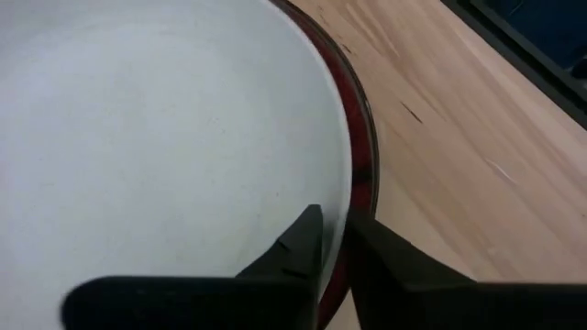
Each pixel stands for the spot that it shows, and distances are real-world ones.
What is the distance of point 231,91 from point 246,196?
5.2 centimetres

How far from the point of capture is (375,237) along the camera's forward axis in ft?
0.249

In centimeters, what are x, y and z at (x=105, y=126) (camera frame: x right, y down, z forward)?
(-9.6, -2.1, 14.9)

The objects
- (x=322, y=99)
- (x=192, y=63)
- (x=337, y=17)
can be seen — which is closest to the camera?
(x=322, y=99)

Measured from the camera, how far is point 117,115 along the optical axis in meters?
0.150

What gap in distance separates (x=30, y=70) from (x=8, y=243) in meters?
0.085

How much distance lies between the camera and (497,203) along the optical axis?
16.2 cm

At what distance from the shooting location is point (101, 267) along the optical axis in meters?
0.136

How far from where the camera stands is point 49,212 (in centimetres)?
13.9

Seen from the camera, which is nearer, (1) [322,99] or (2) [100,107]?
(1) [322,99]

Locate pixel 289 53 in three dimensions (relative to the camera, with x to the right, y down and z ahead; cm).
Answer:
(-0.3, -4.9, 12.8)

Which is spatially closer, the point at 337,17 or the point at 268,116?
the point at 268,116

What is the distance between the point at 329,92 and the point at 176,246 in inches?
3.84

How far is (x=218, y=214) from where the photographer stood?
0.139m

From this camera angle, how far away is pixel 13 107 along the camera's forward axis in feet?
0.479

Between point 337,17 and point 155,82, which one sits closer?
point 155,82

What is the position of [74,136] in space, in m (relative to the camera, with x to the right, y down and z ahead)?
(-0.111, -0.016, 0.148)

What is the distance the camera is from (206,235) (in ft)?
0.450

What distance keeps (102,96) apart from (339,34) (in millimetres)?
143

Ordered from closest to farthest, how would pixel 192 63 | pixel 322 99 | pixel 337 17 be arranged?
pixel 322 99 → pixel 192 63 → pixel 337 17

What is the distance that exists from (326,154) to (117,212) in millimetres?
103

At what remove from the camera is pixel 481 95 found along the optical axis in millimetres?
178

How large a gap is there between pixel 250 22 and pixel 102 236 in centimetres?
12.1
